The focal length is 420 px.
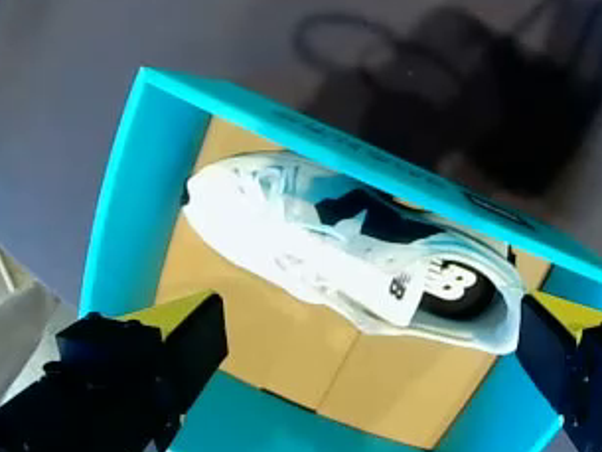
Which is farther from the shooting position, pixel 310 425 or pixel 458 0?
pixel 310 425

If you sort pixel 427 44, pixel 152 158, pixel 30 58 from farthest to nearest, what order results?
1. pixel 30 58
2. pixel 427 44
3. pixel 152 158

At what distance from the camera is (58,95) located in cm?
41.8

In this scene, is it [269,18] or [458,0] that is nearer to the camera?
[458,0]

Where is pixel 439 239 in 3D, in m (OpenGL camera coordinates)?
(0.097, -0.012, -0.287)

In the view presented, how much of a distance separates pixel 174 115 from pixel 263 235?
0.378 feet

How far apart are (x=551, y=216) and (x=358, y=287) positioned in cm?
21.1

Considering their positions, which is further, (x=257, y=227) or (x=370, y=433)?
(x=370, y=433)

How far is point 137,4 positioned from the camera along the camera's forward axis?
1.221ft

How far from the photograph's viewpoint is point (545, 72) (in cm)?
31.3

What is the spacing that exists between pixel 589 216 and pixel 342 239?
25.5 centimetres

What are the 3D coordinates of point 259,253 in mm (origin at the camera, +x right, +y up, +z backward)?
(-31, -21, -312)

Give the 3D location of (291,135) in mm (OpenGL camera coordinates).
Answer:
(-6, 51, -233)

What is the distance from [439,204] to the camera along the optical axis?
226 mm

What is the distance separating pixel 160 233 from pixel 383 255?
21.9 centimetres

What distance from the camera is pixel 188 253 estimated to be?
41.8 centimetres

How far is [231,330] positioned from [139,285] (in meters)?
0.108

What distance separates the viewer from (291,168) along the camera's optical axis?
32.5cm

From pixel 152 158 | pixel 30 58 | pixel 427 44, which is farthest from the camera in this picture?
pixel 30 58

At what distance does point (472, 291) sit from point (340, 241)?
12.8cm

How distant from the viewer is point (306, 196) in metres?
0.315

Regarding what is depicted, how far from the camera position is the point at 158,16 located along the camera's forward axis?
37.1 cm

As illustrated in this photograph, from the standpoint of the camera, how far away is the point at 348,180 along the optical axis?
33.5 centimetres
